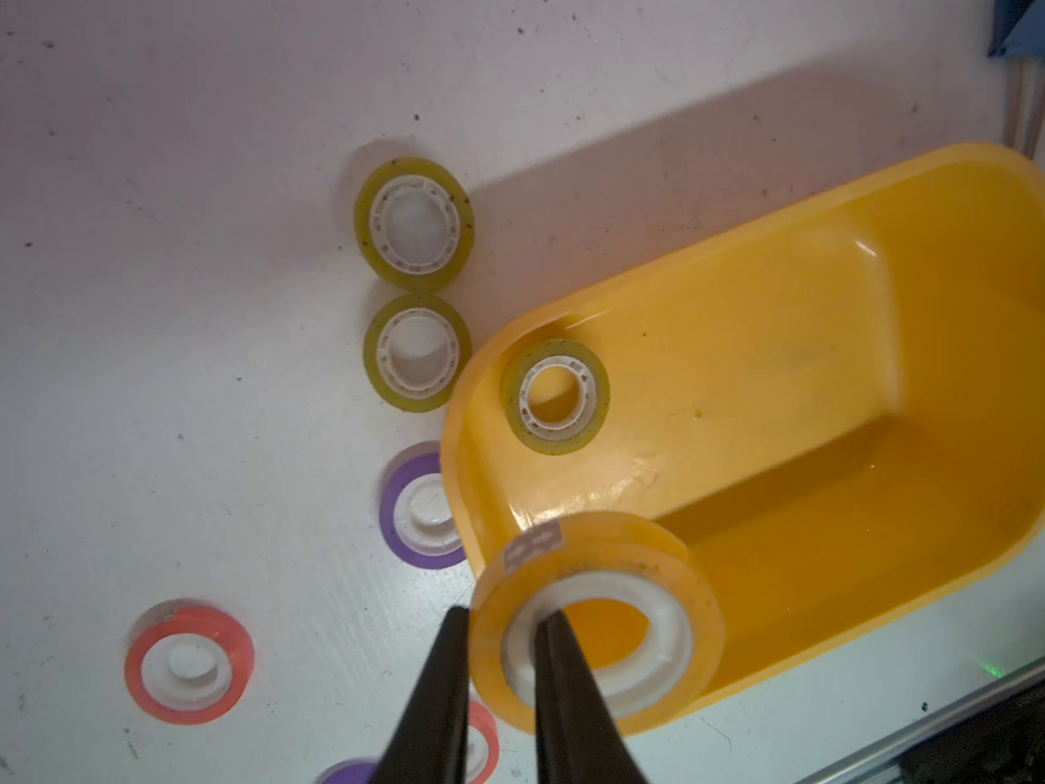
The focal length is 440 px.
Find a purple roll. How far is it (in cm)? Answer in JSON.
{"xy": [426, 543], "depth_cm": 21.5}
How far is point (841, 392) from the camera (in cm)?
23.1
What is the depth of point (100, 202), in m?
0.175
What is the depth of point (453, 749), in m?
0.070
